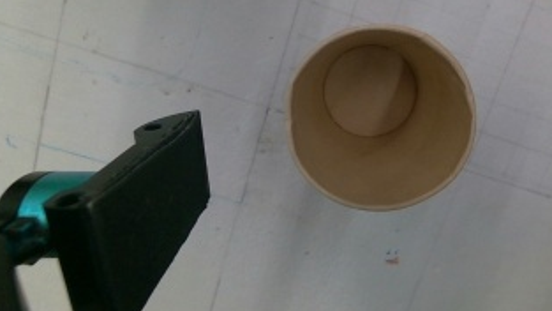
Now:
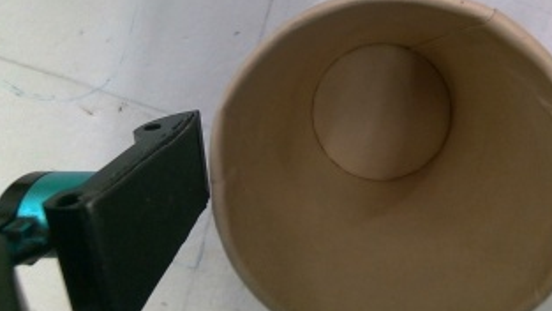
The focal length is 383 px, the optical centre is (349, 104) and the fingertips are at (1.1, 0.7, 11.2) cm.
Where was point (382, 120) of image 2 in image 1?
[370, 96]
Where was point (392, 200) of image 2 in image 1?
[376, 147]
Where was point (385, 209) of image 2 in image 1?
[372, 151]
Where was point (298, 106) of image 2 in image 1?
[317, 86]
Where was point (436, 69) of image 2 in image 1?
[406, 62]
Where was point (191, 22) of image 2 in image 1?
[240, 30]
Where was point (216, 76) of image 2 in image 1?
[256, 68]
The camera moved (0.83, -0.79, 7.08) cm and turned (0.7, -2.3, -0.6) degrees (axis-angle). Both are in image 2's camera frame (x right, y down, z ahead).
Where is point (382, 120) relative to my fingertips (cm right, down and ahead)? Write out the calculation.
In image 1: (370, 96)
Lens distortion: small
Corrected for the turn = (370, 96) rotated by (-0.7, 2.3, 0.6) degrees = (386, 101)
Disparity in y = 101 − 120 = -19 px
Pixels from centre = 101 − 104 = -3 px
Depth = (focal length × move down − pixels from centre × move ahead) ÷ disparity = (383 × (-0.79) − (-3) × 7.08) ÷ (-19) = (-302.57 − (-21.24)) ÷ (-19) = -281.33 ÷ (-19) = 14.8 cm
Right of the camera = (x − centre x) × depth ÷ focal length = (382 − 349) × 14.8 ÷ 383 = 1.3 cm
Down from the camera = (y − centre y) × depth ÷ focal length = (120 − 104) × 14.8 ÷ 383 = 0.6 cm
From the fingertips = (right, down, depth) − fingertips = (1.3, 0.6, 14.8) − (1.1, 0.7, 11.2) = (0.2, -0.1, 3.6) cm
Between the fingers? no
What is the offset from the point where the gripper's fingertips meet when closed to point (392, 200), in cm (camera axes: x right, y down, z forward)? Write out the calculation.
In image 1: (376, 147)
Lens distortion: small
Corrected for the turn = (376, 147) rotated by (-0.7, 2.3, 0.6) degrees = (391, 152)
Disparity in y = 152 − 200 = -48 px
Pixels from centre = 152 − 104 = 48 px
Depth = (focal length × move down − pixels from centre × move ahead) ÷ disparity = (383 × (-0.79) − 48 × 7.08) ÷ (-48) = (-302.57 − 339.84) ÷ (-48) = -642.41 ÷ (-48) = 13.4 cm
Right of the camera = (x − centre x) × depth ÷ focal length = (392 − 349) × 13.4 ÷ 383 = 1.5 cm
Down from the camera = (y − centre y) × depth ÷ focal length = (200 − 104) × 13.4 ÷ 383 = 3.4 cm
From the fingertips = (right, down, depth) − fingertips = (1.5, 3.4, 13.4) − (1.1, 0.7, 11.2) = (0.4, 2.7, 2.2) cm
Between the fingers? no
